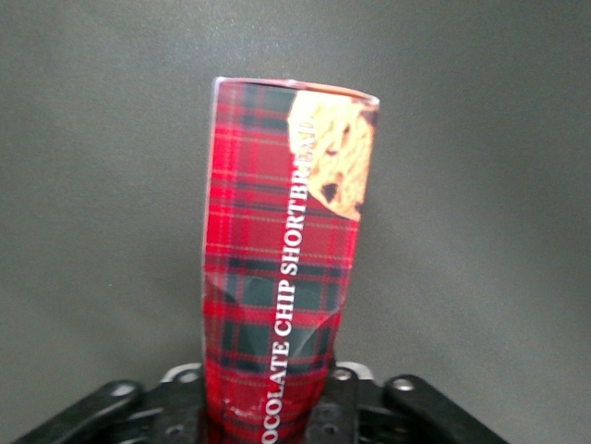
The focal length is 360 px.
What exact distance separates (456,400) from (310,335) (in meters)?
0.14

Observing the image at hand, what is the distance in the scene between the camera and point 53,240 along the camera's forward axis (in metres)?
0.17

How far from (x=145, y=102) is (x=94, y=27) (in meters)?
0.04

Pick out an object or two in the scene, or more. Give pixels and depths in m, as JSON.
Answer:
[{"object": "box", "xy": [278, 278], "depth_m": 0.095}]

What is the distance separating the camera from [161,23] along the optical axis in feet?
0.53

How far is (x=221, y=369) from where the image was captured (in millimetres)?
101

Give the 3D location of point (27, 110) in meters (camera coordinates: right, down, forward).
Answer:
(-0.124, -0.053, 0.163)

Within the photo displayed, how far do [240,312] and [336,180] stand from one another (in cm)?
4.3

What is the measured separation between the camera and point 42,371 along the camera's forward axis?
17.9 cm

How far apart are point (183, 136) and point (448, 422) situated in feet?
0.50

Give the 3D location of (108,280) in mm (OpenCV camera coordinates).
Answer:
(-93, 26, 175)

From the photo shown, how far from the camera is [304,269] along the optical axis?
0.313 feet

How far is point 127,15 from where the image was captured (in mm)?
160

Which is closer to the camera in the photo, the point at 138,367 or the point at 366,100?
the point at 366,100

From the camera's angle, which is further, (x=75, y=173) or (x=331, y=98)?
(x=75, y=173)

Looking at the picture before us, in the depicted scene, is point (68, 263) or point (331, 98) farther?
point (68, 263)

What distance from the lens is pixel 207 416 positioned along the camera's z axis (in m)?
0.11

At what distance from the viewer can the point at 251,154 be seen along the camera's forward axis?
9.0cm
